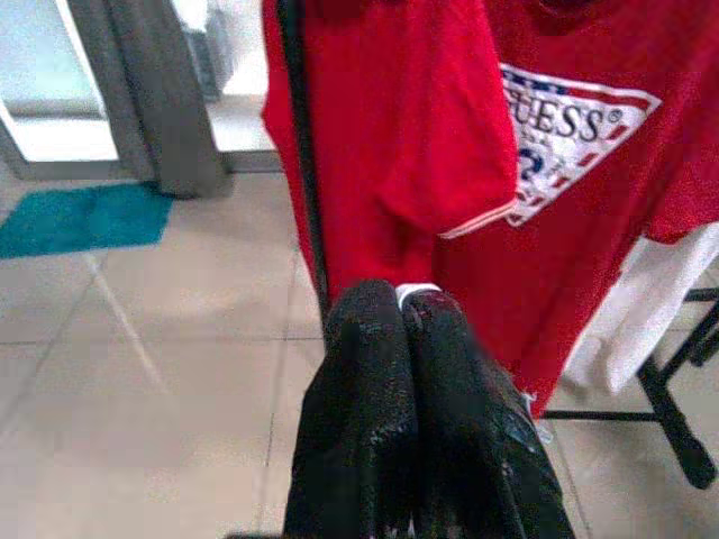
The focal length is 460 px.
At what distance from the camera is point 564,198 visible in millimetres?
543

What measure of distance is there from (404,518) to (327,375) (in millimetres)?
22

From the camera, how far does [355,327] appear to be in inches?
2.85

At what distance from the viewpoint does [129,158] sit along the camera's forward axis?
3.856 feet

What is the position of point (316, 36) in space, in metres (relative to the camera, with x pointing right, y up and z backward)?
(-0.051, 0.250, -0.485)

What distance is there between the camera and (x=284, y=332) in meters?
1.025

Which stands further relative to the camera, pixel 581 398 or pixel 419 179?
pixel 581 398

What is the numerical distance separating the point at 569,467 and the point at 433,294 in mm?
898

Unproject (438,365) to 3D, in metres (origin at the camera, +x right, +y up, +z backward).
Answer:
(0.011, -0.014, -0.068)

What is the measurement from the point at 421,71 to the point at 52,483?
0.940 m

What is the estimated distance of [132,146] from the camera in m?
1.150

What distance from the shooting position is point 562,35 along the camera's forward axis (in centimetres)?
45.9

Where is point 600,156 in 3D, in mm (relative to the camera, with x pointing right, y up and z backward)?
(257, 124, -493)

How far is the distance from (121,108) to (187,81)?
17.3 centimetres

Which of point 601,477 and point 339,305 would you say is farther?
point 601,477

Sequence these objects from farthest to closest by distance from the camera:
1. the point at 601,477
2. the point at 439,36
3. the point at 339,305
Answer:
the point at 601,477, the point at 439,36, the point at 339,305

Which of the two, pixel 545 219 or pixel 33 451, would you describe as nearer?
pixel 545 219

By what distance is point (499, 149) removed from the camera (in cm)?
39.5

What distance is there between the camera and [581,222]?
546 millimetres

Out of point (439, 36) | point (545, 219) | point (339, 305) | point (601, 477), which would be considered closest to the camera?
point (339, 305)

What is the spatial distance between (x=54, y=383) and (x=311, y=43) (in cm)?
88.8

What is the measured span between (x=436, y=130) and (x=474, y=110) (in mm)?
37

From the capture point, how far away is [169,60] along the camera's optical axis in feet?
3.384
